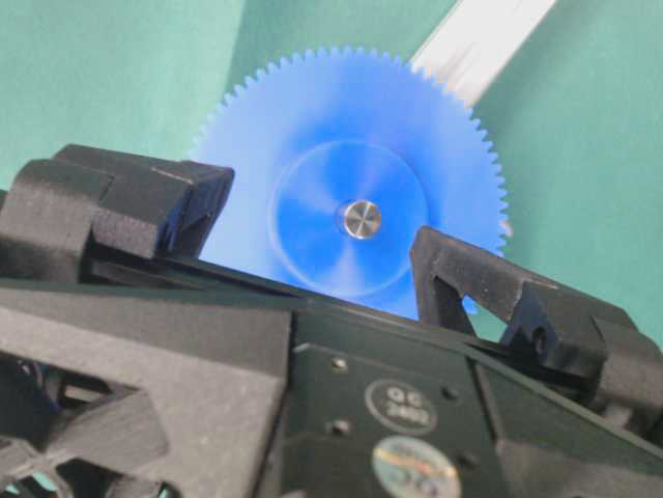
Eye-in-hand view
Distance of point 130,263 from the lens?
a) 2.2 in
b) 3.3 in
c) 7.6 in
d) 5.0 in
d) 5.0 in
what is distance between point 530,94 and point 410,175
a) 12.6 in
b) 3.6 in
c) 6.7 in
b) 3.6 in
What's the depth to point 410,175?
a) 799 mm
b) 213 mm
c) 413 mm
b) 213 mm
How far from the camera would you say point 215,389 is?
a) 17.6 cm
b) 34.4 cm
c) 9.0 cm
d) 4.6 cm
c) 9.0 cm
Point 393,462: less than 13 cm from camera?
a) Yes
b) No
a) Yes
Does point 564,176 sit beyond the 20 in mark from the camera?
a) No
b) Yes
a) No
